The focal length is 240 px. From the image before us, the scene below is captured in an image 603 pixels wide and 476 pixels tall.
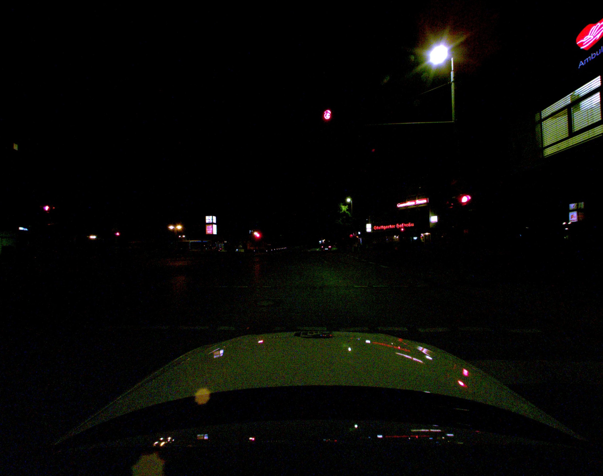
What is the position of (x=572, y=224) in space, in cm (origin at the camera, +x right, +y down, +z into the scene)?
(1519, -77, 1280)

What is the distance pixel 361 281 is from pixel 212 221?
25.6 metres

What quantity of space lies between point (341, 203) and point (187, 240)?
33.2 metres

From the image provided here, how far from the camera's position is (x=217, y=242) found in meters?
53.7

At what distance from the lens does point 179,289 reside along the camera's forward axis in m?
8.35

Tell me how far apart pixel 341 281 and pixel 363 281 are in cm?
84

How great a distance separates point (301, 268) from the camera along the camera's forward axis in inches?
553

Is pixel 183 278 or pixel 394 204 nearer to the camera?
pixel 183 278

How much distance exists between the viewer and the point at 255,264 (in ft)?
60.7

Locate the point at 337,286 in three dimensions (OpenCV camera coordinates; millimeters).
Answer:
(1241, 1642, 8132)

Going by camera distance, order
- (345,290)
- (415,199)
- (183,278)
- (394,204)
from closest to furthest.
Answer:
(345,290) < (183,278) < (415,199) < (394,204)

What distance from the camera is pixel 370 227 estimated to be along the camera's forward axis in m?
41.4

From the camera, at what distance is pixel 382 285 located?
8115mm

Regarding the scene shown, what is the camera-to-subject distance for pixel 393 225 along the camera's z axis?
36.7 meters

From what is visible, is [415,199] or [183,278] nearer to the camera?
[183,278]

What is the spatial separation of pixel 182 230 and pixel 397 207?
30.2 meters

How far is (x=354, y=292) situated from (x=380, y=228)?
33.5m

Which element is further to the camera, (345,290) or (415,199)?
(415,199)

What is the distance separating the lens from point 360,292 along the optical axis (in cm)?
718

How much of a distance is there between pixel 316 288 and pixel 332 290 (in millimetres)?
723

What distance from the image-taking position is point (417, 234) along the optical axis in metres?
36.1

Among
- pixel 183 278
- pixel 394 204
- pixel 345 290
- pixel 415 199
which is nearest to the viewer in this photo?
pixel 345 290

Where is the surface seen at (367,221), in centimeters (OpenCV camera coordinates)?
(1301, -309, 4641)
